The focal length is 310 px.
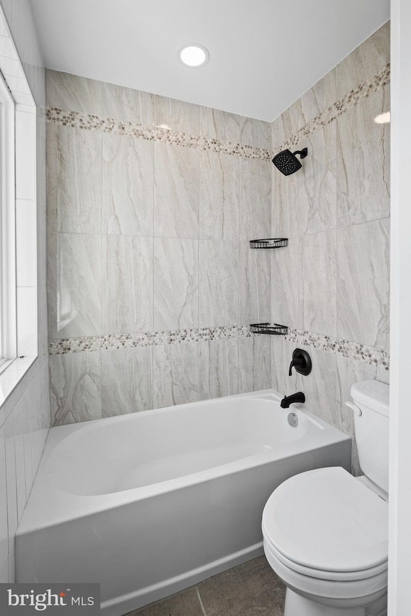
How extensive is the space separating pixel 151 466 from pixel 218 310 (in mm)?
1091

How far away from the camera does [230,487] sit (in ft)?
4.66

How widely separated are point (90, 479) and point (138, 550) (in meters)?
0.57

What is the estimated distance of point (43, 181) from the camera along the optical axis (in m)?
1.64

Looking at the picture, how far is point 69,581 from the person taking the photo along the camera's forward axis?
1153 mm

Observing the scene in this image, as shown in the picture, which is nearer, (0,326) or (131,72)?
(0,326)

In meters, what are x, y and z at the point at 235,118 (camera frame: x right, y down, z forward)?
(0.21, -1.35, 2.23)

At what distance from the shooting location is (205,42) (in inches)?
62.0

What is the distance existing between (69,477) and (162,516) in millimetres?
598

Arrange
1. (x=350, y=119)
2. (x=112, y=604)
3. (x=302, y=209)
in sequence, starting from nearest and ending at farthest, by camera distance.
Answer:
(x=112, y=604) < (x=350, y=119) < (x=302, y=209)

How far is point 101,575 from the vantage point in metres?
1.21

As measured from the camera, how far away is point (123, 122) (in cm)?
192

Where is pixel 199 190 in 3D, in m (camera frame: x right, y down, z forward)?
(-0.04, -0.80, 2.12)

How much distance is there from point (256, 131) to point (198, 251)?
1.02 m

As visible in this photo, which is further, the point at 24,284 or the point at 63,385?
the point at 63,385

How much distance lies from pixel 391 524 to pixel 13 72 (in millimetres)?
1955

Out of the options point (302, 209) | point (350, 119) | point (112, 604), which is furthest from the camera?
point (302, 209)

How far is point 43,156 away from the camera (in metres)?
1.65

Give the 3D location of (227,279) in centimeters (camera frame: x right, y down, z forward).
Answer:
(16, -20, 223)

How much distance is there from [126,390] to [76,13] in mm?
1942

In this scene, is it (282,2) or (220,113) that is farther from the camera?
(220,113)

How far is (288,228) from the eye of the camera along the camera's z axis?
7.16 ft

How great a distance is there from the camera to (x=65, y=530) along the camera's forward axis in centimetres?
115
